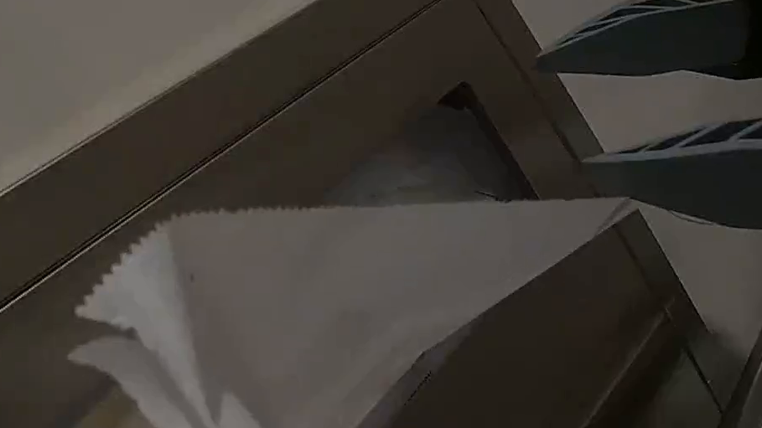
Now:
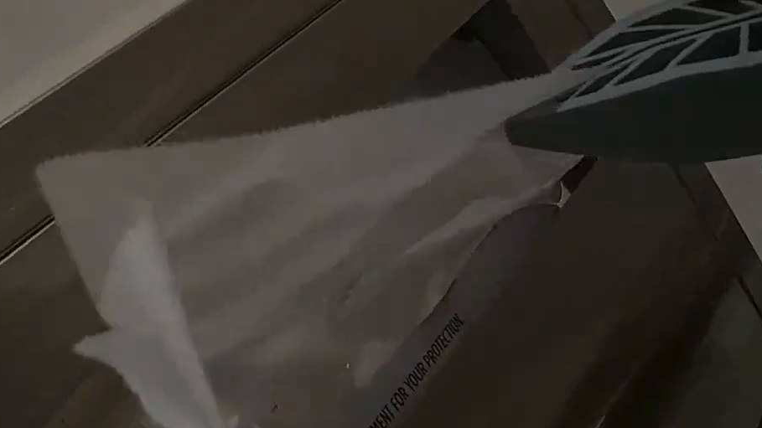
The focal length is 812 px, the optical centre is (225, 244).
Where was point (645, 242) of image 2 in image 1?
[594, 310]
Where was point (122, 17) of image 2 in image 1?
[119, 95]
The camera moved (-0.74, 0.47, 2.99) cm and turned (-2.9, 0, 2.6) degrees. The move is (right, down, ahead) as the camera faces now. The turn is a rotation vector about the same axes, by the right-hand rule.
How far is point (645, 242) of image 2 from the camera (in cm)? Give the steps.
Match in image 1: (594, 310)
Lens distortion: too large to triangulate
Estimated depth: about 32.1 cm
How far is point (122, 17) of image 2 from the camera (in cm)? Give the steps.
Match in image 1: (119, 95)
Lens distortion: small
Without the rotation = (119, 95) rotated by (2.9, 0, -2.6) degrees = (110, 57)
Parallax in y = 57 - 17 = 40 px
Pixels from centre = 57 - 244 = -187 px
Depth = (focal length * move down - pixels from centre * move ahead) / parallax = (812 * 0.47 - (-187) * 2.99) / 40 = (381.64 - (-559.13)) / 40 = 940.77 / 40 = 23.5 cm
